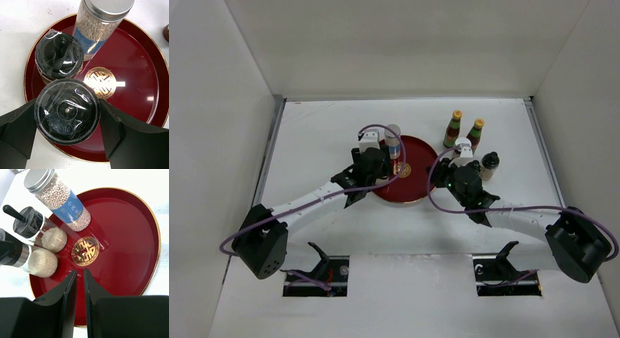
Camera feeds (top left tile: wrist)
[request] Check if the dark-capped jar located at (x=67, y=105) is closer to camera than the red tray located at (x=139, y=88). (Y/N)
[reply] Y
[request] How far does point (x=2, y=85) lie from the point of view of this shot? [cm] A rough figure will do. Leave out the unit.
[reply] 25
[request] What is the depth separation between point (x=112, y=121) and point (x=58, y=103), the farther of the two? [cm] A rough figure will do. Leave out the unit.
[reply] 4
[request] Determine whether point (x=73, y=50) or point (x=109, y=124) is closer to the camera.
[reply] point (x=109, y=124)
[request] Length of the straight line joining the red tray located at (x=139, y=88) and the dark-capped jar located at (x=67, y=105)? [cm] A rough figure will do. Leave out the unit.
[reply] 23
